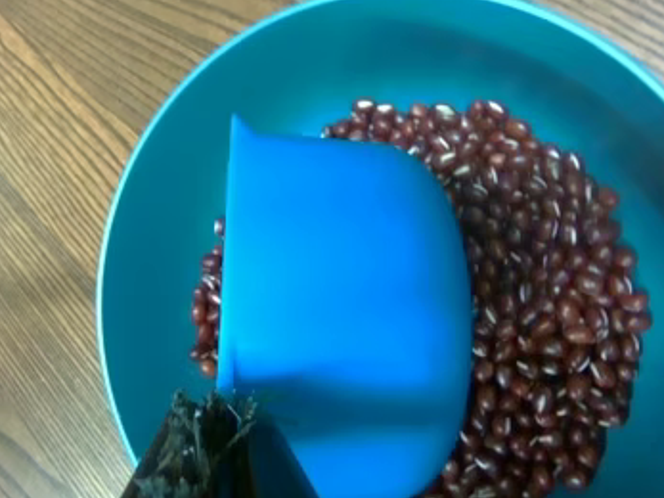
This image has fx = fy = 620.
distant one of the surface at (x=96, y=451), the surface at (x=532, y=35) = The surface at (x=96, y=451)
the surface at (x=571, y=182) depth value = 190 millimetres
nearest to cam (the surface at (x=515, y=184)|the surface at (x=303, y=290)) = The surface at (x=303, y=290)
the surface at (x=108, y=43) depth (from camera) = 313 millimetres
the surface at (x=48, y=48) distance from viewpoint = 327 millimetres
